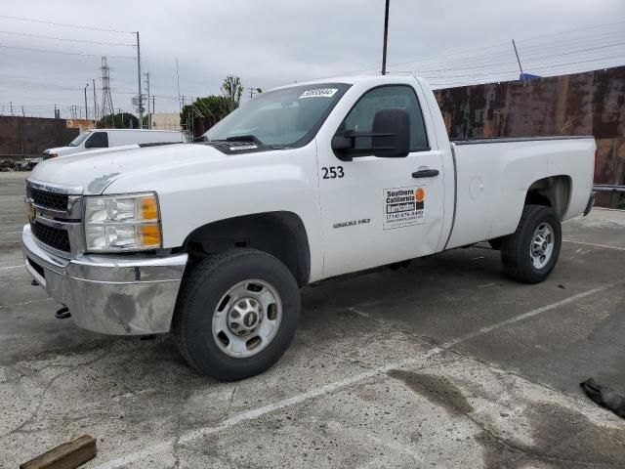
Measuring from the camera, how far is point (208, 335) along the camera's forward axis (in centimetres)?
324

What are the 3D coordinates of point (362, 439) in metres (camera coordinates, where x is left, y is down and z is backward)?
(-0.27, 1.09, -2.85)

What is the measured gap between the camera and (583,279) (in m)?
6.18

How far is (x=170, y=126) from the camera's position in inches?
2697

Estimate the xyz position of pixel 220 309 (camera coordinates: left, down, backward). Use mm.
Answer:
(574, 465, -3332)

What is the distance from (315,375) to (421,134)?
2218mm

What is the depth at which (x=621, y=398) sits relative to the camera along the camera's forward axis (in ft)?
10.6

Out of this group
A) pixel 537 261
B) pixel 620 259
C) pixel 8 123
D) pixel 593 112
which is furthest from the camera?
pixel 8 123

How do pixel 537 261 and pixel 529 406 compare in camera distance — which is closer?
pixel 529 406

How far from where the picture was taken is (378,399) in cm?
329

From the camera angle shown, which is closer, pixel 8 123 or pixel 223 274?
pixel 223 274

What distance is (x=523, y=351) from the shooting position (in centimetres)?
404

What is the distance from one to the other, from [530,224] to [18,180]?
2252cm

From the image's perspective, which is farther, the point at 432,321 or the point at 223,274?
the point at 432,321

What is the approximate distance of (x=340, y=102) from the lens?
3.96 meters

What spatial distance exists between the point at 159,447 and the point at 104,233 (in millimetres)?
1186

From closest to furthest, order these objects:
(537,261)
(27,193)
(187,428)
(187,428) < (27,193) < (537,261)

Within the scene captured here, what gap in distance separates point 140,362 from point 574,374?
9.96 feet

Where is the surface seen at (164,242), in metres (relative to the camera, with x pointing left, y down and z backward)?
(0.83, 0.05, -3.02)

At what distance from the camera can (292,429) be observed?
2.95 m

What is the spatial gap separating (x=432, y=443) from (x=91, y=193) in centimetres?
229

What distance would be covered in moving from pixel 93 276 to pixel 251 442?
48.9 inches

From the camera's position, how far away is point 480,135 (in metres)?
16.5
